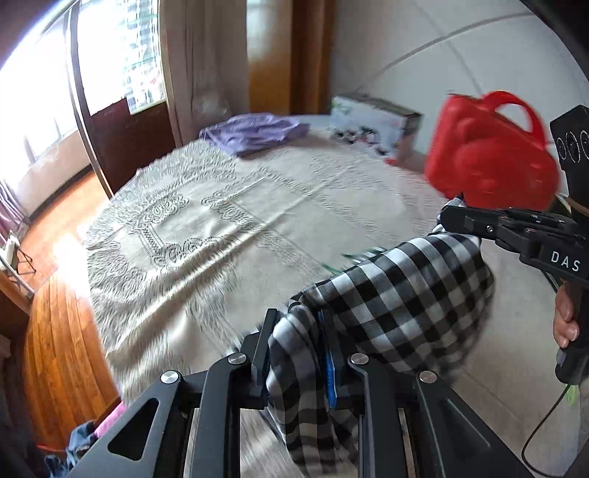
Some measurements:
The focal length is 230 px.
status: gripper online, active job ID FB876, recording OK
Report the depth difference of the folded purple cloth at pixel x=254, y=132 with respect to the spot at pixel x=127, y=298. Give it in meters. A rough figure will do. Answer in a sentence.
The distance from the camera to the folded purple cloth at pixel x=254, y=132 minus the distance to the spot at pixel x=127, y=298 comes out to 0.31 meters.
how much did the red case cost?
Can't tell from the photo
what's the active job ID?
FB876
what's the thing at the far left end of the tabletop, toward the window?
A folded purple cloth
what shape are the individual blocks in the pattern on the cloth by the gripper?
Small squares
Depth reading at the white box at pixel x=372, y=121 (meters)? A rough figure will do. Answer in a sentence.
The camera sees the white box at pixel x=372, y=121 at a depth of 0.48 meters.
